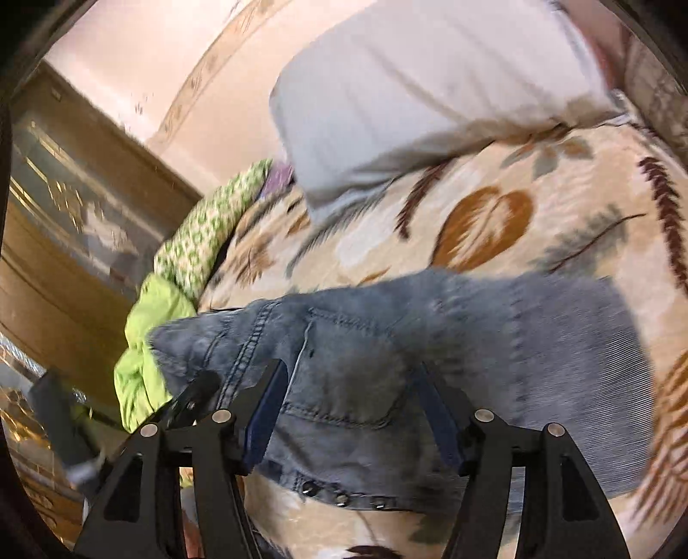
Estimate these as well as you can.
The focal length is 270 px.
Let me know the depth of the surface at (265, 414). A rough figure will do.
9 cm
Let me know the depth of the surface at (195, 119). A rough figure will do.
80 cm
Let me know the depth of the surface at (273, 138). A rough figure will do.
87 cm
Let me know the depth of the surface at (226, 119). A rough figure will do.
80 cm
Let me know the depth of the surface at (318, 93). A rough figure will do.
41 cm
Let me know the depth of the surface at (362, 247). A rough figure will do.
40 cm
What's the z-distance of the surface at (351, 210) from the camera? A rough figure will do.
48 cm
